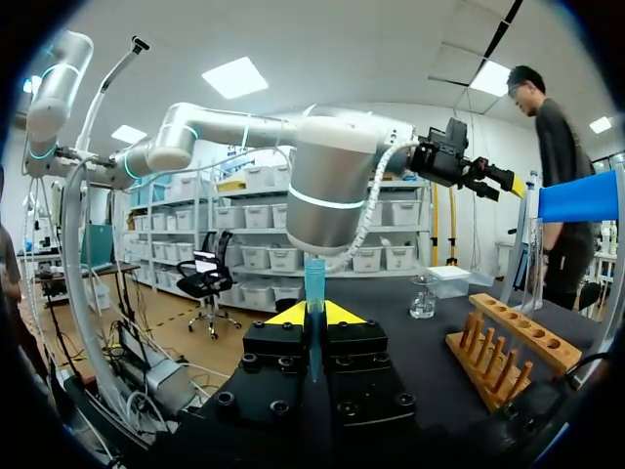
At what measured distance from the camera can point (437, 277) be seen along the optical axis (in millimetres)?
494

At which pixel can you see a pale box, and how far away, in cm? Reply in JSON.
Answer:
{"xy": [451, 279], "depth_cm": 45.8}

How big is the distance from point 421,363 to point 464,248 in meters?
2.479

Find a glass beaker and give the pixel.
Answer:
(422, 296)

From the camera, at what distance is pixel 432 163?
0.837 ft

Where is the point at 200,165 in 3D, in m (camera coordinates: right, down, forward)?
(-1.428, -0.770, 2.178)

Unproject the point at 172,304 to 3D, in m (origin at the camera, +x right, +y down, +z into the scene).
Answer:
(-1.875, 0.993, 2.069)

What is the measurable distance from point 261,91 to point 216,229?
69.80 inches

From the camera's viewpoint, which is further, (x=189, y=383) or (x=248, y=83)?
(x=248, y=83)

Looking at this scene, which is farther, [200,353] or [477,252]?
[477,252]

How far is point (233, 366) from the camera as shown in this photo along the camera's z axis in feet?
3.644

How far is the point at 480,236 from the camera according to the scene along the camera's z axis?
2.015 metres

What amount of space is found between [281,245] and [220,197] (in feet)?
3.385

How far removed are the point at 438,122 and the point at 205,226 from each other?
333.6 centimetres

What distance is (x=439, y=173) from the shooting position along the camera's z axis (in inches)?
10.09

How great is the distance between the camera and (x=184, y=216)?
2.264 m

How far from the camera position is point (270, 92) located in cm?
213.2

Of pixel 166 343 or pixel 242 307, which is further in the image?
pixel 242 307

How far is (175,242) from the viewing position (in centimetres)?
234.9
